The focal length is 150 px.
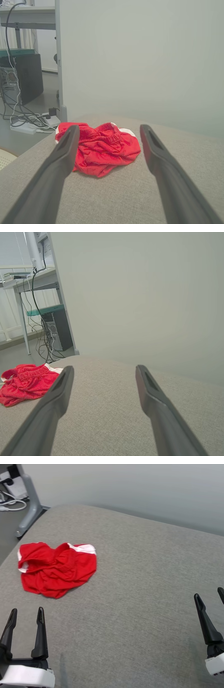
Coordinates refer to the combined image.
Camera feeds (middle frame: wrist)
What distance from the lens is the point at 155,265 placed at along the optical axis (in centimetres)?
57.8

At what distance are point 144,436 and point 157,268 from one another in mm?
556

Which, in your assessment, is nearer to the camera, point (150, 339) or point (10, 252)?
point (150, 339)

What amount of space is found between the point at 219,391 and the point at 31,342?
2.390 meters

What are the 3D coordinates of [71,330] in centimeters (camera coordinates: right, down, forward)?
(-27.1, -8.8, 101.3)

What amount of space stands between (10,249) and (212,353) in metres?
2.536

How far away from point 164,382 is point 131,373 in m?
0.092

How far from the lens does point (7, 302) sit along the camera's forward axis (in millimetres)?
2025

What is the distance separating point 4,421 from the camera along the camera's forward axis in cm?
29.0

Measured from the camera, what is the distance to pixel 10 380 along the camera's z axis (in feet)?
1.231

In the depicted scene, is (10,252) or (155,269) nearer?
(155,269)

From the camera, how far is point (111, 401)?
0.302 m

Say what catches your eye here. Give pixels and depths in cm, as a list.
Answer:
- garment [26, 383]: 34.3 cm

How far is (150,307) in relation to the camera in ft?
2.115

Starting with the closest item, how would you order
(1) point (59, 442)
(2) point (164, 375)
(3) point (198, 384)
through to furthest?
(1) point (59, 442) → (3) point (198, 384) → (2) point (164, 375)

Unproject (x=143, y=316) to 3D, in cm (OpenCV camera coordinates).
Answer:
(13.5, -11.8, 67.8)

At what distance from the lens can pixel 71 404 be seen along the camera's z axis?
1.007 feet

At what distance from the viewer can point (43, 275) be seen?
97.1 cm
